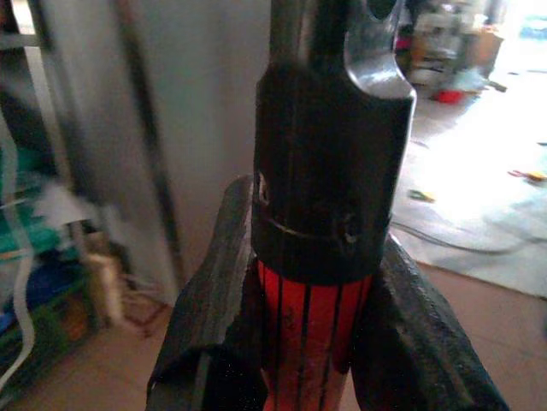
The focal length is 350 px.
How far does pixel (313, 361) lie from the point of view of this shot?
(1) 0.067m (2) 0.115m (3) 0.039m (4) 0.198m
(1)
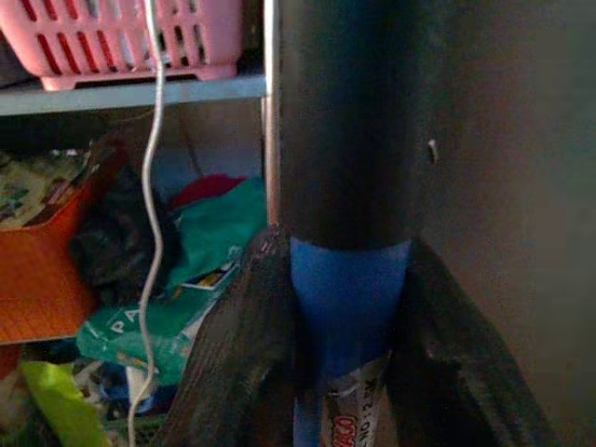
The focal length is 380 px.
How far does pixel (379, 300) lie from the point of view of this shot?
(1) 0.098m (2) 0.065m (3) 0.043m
(2)
